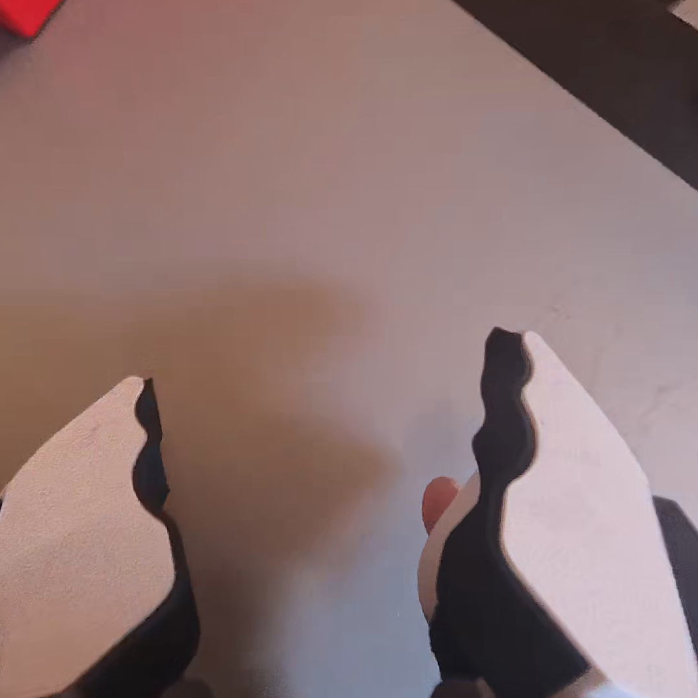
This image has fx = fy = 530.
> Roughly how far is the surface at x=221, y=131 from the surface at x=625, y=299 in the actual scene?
17.2 cm
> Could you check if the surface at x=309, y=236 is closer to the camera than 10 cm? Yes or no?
No
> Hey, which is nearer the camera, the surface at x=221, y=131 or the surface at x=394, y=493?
The surface at x=394, y=493
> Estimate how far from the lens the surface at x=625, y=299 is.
17.8 cm
